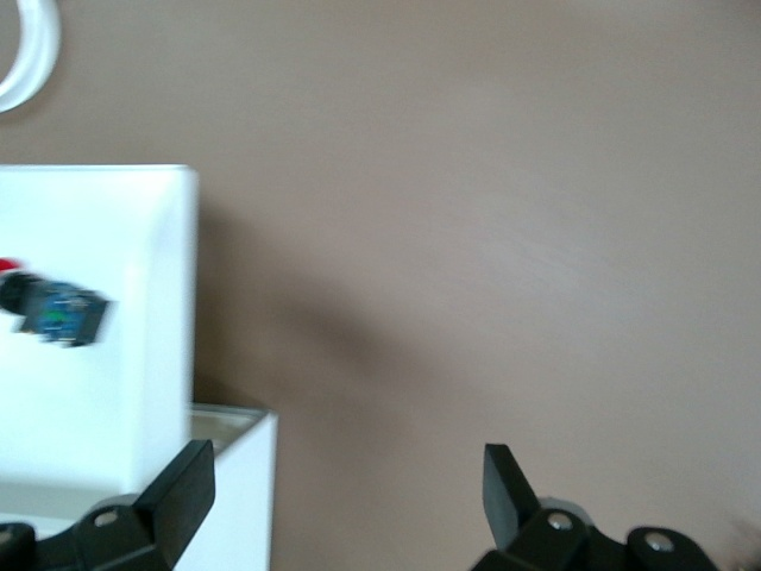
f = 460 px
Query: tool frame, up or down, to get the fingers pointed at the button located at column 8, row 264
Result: Up.
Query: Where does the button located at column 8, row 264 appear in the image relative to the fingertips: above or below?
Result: Above.
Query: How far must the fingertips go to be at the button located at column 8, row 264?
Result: Roughly 12.8 inches.
